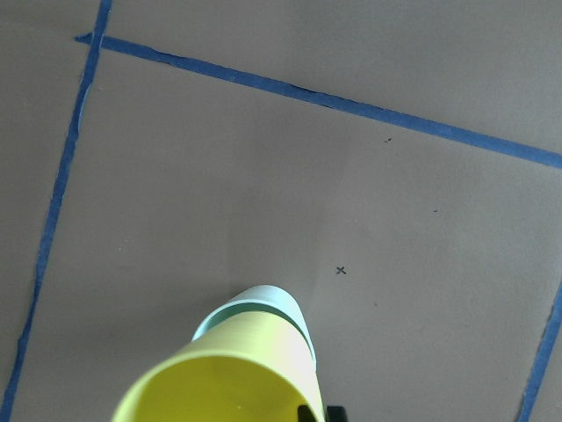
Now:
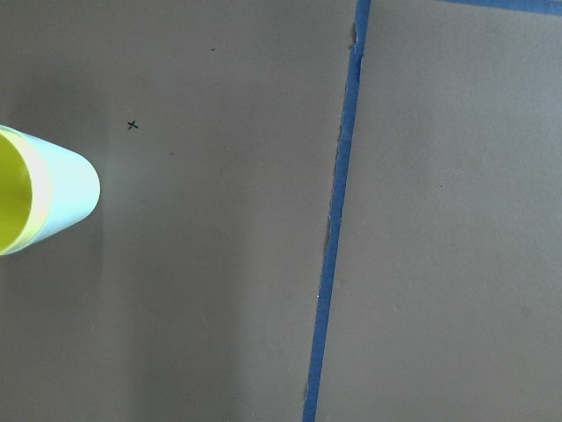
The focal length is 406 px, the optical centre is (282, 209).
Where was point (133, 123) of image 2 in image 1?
[341, 269]
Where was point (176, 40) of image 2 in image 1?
[400, 197]
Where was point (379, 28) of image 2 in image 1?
out of view
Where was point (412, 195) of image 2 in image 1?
out of view
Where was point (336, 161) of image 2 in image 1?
[541, 340]
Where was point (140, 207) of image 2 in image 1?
[334, 351]
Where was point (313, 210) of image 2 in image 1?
[509, 384]
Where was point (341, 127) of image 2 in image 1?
[552, 308]
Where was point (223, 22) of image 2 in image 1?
[451, 187]
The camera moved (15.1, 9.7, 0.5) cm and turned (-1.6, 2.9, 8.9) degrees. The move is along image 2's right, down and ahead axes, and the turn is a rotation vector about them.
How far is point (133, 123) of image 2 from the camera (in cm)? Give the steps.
Match in image 1: (341, 269)
Lens distortion: small
Corrected for the turn = (341, 269) rotated by (1.6, -2.9, -8.9) degrees = (328, 249)
Disparity in x = 328 - 133 = 195 px
Pixels from centre = 328 - 282 = 46 px
Depth = (focal length * move right - pixels from centre * move ahead) / disparity = (406 * 15.1 - 46 * 0.5) / 195 = (6130.6 - 23) / 195 = 6107.6 / 195 = 31.3 cm
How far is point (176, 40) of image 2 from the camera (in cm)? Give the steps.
Match in image 1: (400, 197)
Lens distortion: small
Corrected for the turn = (400, 197) rotated by (1.6, -2.9, -8.9) degrees = (374, 170)
Disparity in x = 374 - 176 = 198 px
Pixels from centre = 374 - 282 = 92 px
Depth = (focal length * move right - pixels from centre * move ahead) / disparity = (406 * 15.1 - 92 * 0.5) / 198 = (6130.6 - 46) / 198 = 6084.6 / 198 = 30.7 cm
